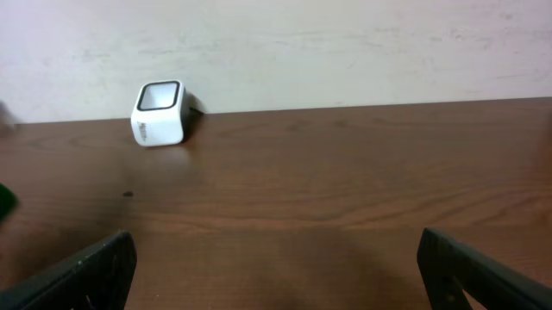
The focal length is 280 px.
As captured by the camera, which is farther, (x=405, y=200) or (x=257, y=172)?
(x=257, y=172)

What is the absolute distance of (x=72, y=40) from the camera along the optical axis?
55.7cm

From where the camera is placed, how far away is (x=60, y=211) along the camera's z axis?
382mm

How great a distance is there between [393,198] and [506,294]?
12.09 inches

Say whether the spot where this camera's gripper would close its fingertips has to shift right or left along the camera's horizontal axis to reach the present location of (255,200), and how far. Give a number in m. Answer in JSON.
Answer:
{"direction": "left", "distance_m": 0.023}

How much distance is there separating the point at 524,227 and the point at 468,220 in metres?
0.052

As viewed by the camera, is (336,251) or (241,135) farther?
(241,135)

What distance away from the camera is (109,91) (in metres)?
0.612

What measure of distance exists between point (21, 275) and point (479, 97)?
794mm

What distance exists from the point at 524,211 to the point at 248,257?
31.2cm

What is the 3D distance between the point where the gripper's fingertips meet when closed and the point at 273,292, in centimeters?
18.6

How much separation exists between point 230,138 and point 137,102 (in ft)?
0.602

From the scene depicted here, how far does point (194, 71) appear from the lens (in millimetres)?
579

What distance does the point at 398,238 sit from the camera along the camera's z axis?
29.5 cm

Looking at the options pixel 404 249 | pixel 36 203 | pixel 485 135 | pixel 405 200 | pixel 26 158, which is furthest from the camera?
pixel 26 158

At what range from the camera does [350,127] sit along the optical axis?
1.703 feet

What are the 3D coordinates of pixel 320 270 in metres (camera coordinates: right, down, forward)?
(0.046, 0.114, 0.271)

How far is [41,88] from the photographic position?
0.615 m

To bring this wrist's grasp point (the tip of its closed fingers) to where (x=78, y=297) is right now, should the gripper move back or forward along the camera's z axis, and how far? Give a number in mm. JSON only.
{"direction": "back", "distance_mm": 29}

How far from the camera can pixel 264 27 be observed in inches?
20.76

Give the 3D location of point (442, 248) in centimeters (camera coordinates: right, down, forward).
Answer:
(5.0, 2.8, 8.1)

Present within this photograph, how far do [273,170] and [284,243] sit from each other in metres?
0.137

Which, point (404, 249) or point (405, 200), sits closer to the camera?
point (404, 249)

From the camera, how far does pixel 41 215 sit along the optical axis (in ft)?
1.240

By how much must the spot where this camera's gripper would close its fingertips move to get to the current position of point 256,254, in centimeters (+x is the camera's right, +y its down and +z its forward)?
(-1.8, 7.1, 19.9)

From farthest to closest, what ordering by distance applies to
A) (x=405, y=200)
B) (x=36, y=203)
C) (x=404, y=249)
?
(x=36, y=203)
(x=405, y=200)
(x=404, y=249)

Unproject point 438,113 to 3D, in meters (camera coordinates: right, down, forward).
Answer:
(0.320, -0.079, 0.538)
